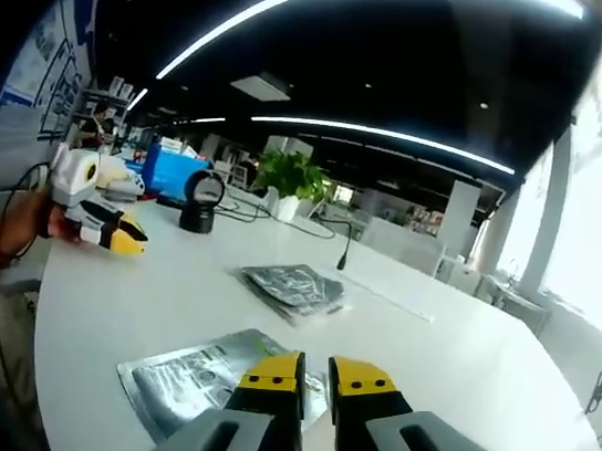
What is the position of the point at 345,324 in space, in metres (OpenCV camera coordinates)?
(0.062, 0.141, 0.307)

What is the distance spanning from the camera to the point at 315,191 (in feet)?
3.312

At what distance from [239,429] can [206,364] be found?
0.142 m

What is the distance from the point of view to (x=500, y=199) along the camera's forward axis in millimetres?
3707

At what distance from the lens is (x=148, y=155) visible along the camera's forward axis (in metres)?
0.704

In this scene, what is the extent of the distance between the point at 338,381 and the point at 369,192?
17.560 feet

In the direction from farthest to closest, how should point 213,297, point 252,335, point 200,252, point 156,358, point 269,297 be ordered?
point 200,252, point 269,297, point 213,297, point 252,335, point 156,358

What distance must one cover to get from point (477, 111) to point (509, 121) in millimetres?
450

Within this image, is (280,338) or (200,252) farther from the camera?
(200,252)

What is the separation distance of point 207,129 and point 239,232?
5.919m

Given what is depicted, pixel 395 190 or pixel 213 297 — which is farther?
pixel 395 190

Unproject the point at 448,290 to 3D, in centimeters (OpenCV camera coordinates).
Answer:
(55.4, 24.0, 73.4)

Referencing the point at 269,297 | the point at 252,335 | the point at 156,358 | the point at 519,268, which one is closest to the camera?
the point at 156,358

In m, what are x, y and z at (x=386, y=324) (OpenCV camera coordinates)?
(0.139, 0.163, 0.342)

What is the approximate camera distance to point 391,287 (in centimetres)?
55.8

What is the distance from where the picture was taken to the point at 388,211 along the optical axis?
497.7cm

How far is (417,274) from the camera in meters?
0.840

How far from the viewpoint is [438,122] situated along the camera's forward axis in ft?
9.139

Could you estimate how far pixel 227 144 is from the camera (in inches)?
215.20

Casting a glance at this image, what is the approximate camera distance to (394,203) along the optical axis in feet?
16.177

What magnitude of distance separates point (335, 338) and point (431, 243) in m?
0.978

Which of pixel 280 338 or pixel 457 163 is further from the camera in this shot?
pixel 457 163

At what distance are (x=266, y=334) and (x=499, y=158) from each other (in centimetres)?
413.4
